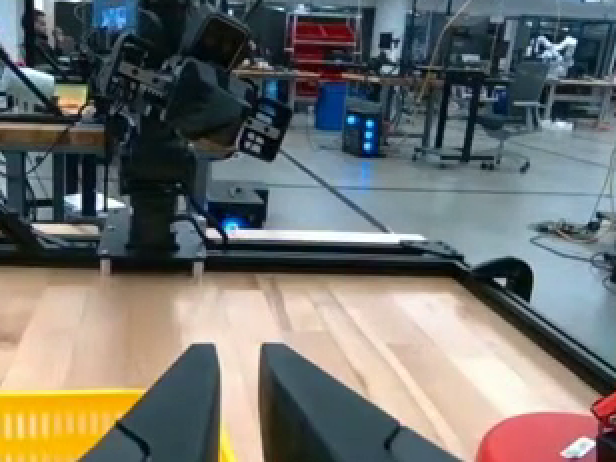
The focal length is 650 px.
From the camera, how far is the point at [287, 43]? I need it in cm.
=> approximately 507.9 centimetres
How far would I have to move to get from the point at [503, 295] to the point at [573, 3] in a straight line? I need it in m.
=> approximately 5.183 metres
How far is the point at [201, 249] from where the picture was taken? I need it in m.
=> approximately 0.758 metres
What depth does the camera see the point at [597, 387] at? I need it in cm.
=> approximately 57.2 centimetres
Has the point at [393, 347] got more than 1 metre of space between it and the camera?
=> no
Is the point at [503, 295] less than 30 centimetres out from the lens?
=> no
